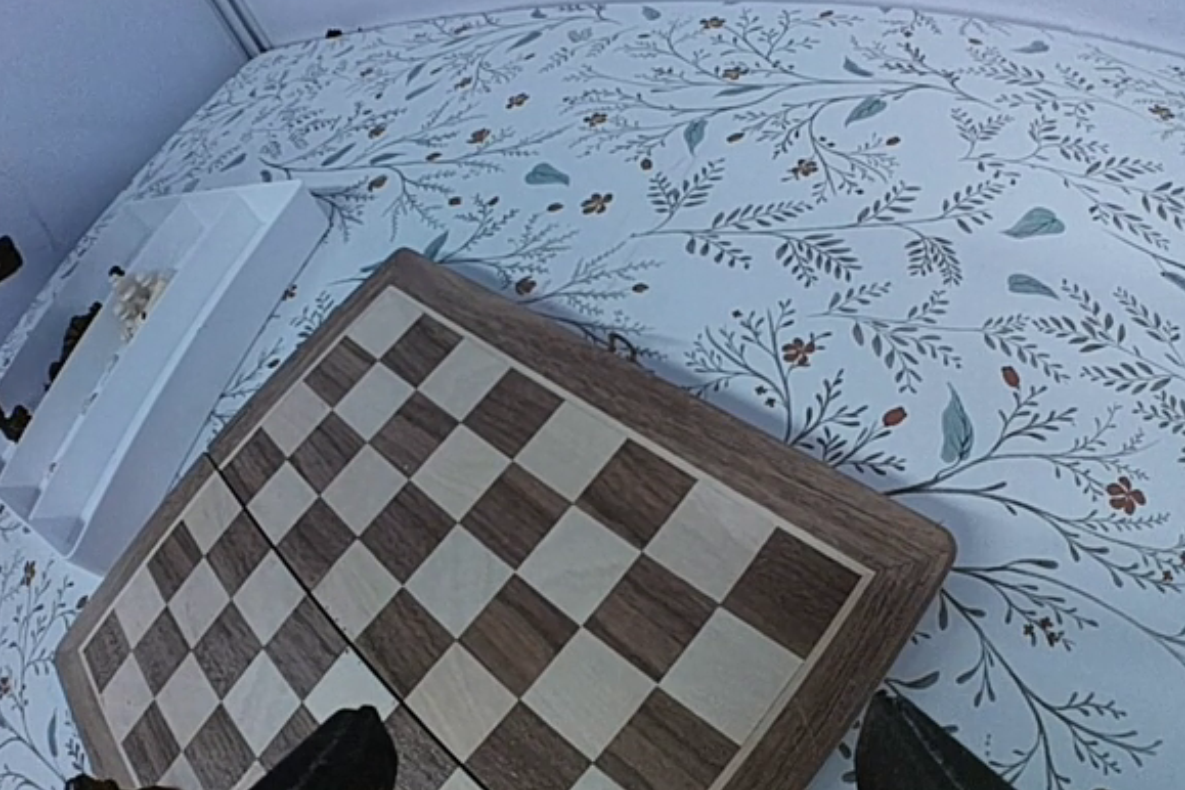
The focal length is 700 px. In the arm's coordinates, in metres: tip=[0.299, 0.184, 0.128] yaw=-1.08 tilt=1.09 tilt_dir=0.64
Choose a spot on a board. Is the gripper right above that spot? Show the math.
Board: pixel (547, 537)
Going straight down, the gripper lands at: (715, 781)
Gap right in the image ≈ -0.050 m
Gap up in the image ≈ 0.081 m
Image right, in the arm's axes = (cos(yaw), sin(yaw)) = (cos(-1.08), sin(-1.08)) = (0.471, -0.882)
Image up, in the arm's axes = (-sin(yaw), cos(yaw)) = (0.882, 0.471)
Move = gap right * image right + gap up * image up = -0.050 * (0.471, -0.882) + 0.081 * (0.882, 0.471) = (0.048, 0.082) m
New position = tip + move = (0.299, 0.184) + (0.048, 0.082) = (0.347, 0.266) m
Distance to move = sqrt(0.048^2 + 0.082^2) = 0.095 m
Lined up (within 0.02 m)? 0.095 >= 0.02, so no
